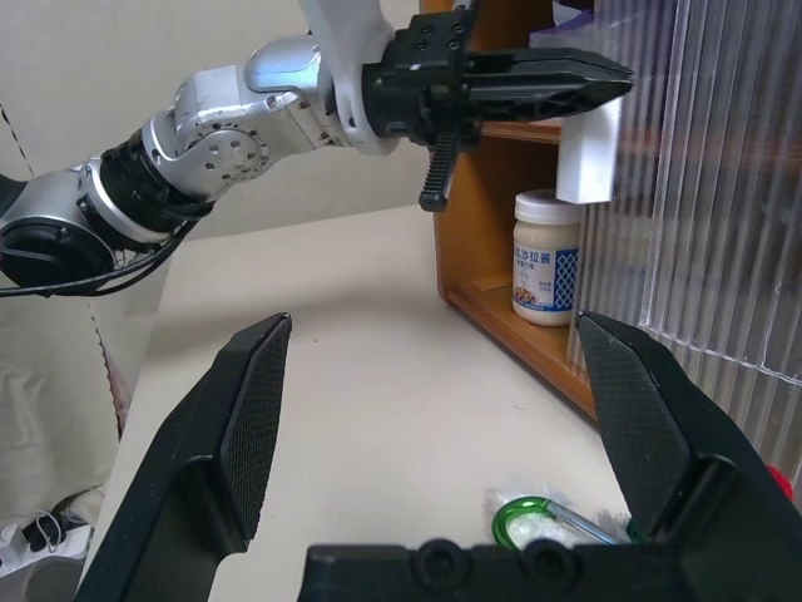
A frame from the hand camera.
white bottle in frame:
yes
